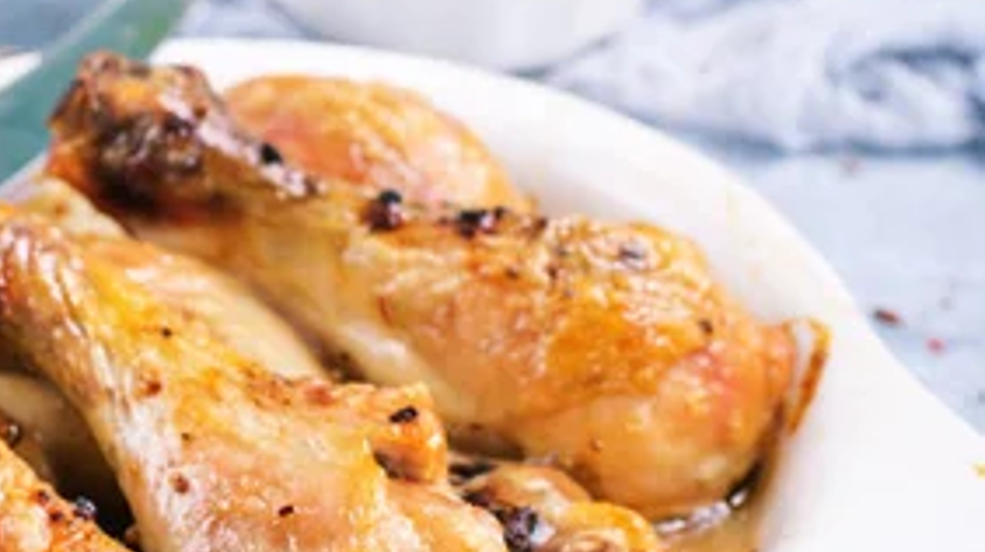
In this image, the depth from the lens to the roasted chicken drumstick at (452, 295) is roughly 645 millimetres.
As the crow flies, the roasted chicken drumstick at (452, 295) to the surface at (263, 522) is 66 millimetres.
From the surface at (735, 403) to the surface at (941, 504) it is 41 millimetres.
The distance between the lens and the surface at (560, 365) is 636 millimetres.
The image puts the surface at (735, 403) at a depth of 631 millimetres.
